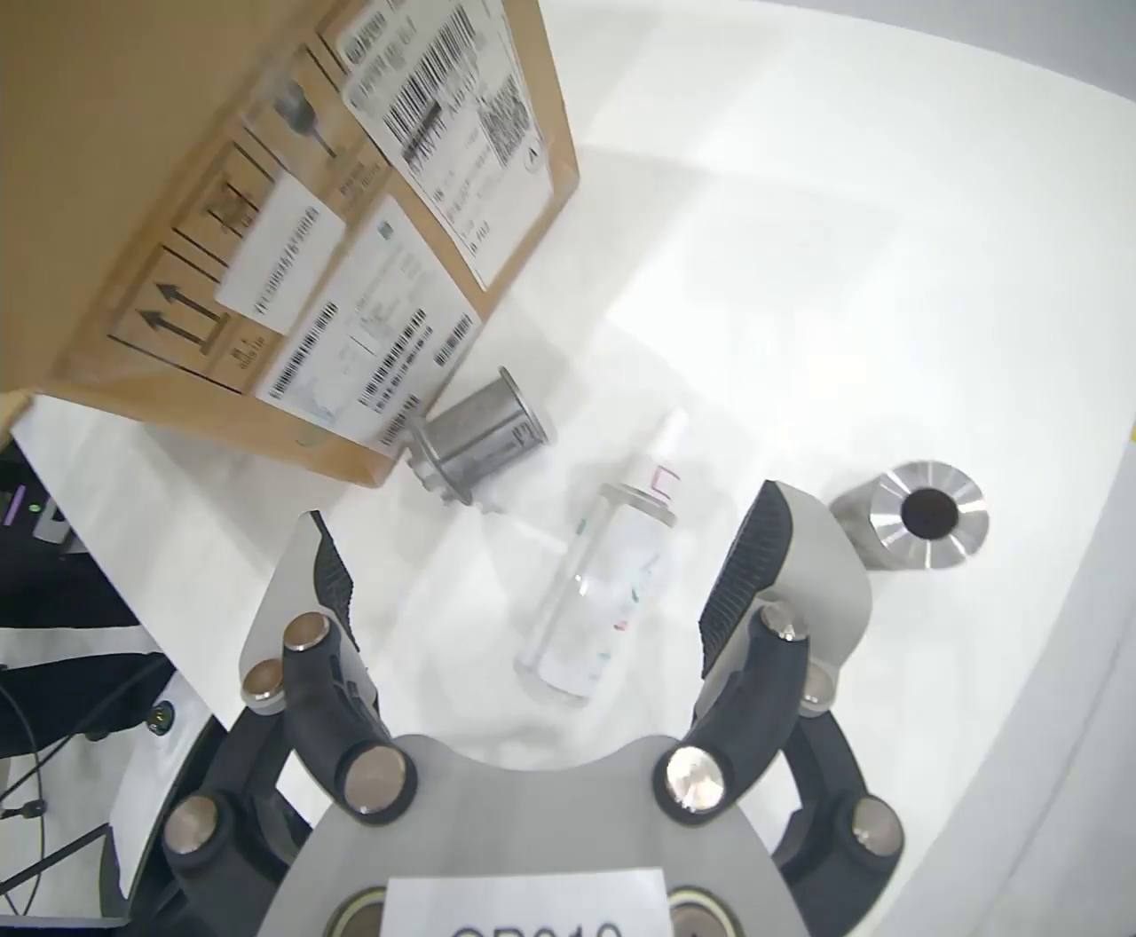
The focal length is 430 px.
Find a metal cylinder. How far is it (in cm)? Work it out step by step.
Pixel: (483, 434)
Edge pixels: (418, 478), (524, 398)
Apparent span = sqrt((524 - 418)**2 + (478 - 398)**2) = 133 px
Physical span ~ 6.5 cm
Distance = focal length * physical span / apparent span = 430 * 6.5 / 133 = 21.0 cm
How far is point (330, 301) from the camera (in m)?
0.186
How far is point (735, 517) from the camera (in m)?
0.214
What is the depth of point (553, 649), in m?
0.190
